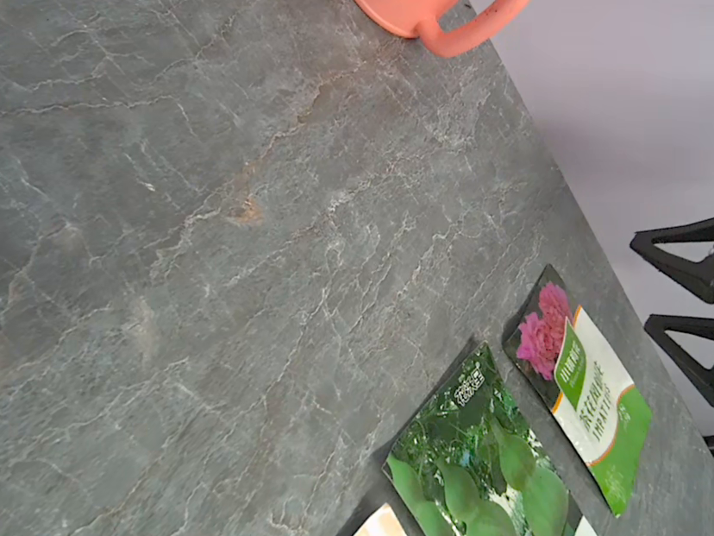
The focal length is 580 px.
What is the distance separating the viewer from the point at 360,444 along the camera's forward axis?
28.9 centimetres

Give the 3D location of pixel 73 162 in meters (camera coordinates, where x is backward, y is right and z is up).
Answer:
(-0.251, -0.116, 0.041)

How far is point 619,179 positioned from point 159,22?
0.417 m

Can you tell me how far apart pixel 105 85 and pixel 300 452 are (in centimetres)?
17.8

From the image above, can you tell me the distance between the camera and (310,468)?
270 millimetres

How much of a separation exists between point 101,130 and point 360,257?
0.460ft

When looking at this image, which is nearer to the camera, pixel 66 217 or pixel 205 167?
pixel 66 217

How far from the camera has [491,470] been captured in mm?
336

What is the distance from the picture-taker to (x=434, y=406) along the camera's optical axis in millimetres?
325

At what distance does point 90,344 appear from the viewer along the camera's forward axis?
233 millimetres

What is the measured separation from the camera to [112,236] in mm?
251

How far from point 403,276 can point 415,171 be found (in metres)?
0.074

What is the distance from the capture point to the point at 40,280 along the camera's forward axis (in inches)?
9.08

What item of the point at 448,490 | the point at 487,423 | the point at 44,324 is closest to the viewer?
the point at 44,324

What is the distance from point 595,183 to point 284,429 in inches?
16.06

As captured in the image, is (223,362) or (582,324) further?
(582,324)

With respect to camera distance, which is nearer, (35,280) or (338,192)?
(35,280)

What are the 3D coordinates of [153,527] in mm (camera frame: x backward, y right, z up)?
(-225, -75, -91)

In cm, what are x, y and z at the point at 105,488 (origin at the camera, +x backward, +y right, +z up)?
(-22.0, -9.1, -7.5)

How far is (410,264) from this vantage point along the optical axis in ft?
1.151

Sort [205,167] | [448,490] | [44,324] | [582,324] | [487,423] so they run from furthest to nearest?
[582,324]
[487,423]
[448,490]
[205,167]
[44,324]

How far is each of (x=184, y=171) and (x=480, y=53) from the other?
0.988 ft

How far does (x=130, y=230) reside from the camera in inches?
10.08
